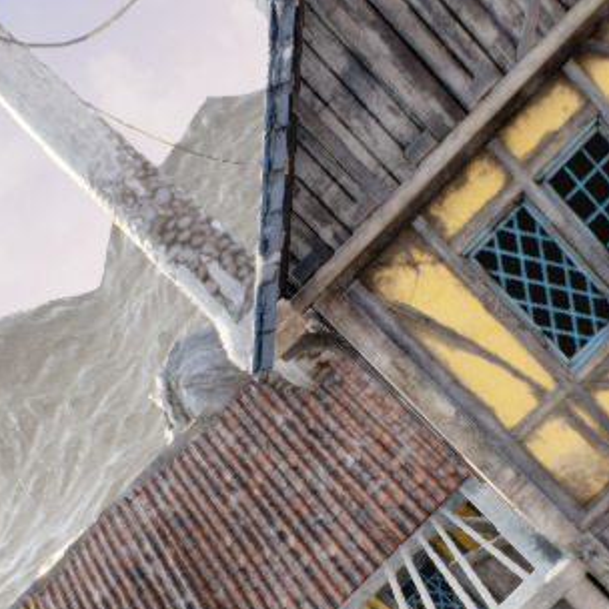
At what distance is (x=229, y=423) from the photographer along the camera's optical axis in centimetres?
987

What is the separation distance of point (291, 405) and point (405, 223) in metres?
5.13

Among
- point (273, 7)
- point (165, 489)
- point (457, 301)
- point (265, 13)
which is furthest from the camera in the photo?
point (165, 489)

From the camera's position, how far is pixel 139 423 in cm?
6748

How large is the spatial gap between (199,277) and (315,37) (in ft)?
17.7

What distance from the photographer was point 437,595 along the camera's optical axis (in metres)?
8.06

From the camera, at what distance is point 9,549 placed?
66024 mm

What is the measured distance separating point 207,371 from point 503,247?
13108 millimetres

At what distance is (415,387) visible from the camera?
5011mm

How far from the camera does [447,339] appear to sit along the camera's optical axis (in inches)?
197

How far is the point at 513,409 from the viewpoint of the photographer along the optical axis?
16.4 ft

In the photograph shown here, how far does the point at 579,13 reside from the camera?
4752 mm

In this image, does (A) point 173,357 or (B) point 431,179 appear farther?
(A) point 173,357

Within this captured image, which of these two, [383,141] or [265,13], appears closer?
[383,141]

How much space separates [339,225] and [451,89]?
3.97 feet

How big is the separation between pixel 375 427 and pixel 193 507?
3095mm

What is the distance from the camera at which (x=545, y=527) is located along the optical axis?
5.02 meters

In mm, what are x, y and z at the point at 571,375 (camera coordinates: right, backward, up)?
(2142, -5003, -591)

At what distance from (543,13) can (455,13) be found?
621 millimetres

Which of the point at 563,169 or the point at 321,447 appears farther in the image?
the point at 321,447

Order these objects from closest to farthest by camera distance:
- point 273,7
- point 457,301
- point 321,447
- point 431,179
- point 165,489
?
point 273,7 < point 431,179 < point 457,301 < point 321,447 < point 165,489

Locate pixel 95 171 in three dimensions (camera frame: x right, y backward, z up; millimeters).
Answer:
(-2960, -9771, 1786)

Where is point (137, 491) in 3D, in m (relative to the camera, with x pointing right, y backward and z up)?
(-2.64, -9.89, -3.01)
